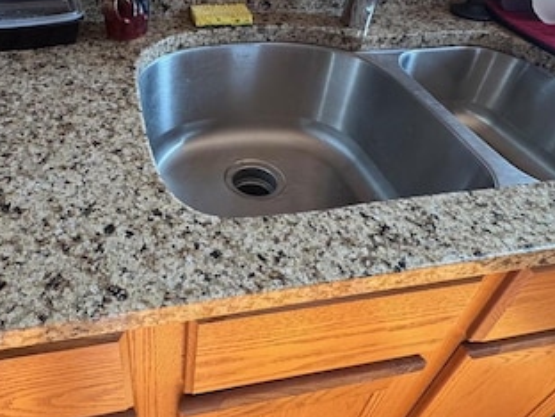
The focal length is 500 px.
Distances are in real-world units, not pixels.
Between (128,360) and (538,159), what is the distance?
0.88 meters

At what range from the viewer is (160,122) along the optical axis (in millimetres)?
945

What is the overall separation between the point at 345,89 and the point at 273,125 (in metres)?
0.17

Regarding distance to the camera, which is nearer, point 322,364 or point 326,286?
point 326,286

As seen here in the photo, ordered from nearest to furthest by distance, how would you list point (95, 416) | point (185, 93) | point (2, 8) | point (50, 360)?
point (50, 360) → point (95, 416) → point (2, 8) → point (185, 93)

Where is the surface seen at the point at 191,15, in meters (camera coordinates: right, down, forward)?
(-0.17, -0.39, 0.93)

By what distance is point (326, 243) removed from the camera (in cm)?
55

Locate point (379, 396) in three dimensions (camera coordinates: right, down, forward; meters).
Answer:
(0.14, 0.27, 0.81)

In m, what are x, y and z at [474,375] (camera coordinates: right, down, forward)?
(0.28, 0.24, 0.85)

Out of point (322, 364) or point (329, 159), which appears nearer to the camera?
point (322, 364)

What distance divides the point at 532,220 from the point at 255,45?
0.57 m

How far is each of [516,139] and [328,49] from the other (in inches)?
17.2

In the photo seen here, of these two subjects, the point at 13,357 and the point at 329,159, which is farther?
the point at 329,159

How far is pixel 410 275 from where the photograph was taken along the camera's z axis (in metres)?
0.56

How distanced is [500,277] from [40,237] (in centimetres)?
56

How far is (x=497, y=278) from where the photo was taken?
0.69 m

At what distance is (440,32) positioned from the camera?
1025 millimetres

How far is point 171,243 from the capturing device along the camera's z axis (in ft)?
1.69

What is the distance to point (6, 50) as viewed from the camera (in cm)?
75

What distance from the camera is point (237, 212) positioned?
3.01 ft

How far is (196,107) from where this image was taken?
98cm

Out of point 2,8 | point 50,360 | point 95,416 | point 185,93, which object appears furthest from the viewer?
point 185,93

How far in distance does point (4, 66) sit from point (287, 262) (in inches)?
22.0
